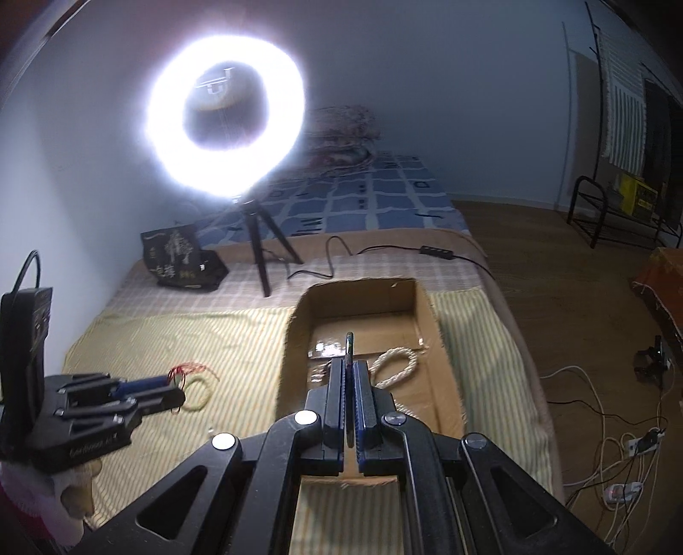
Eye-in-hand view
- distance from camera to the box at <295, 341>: 32.5 centimeters
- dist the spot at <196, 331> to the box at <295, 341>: 22.8 centimeters
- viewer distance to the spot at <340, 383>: 10.3 centimeters
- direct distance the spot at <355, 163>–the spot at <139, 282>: 97.1 centimeters
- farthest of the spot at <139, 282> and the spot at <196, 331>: The spot at <139, 282>
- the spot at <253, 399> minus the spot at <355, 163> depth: -75.0 centimeters
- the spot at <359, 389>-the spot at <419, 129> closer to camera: The spot at <359, 389>
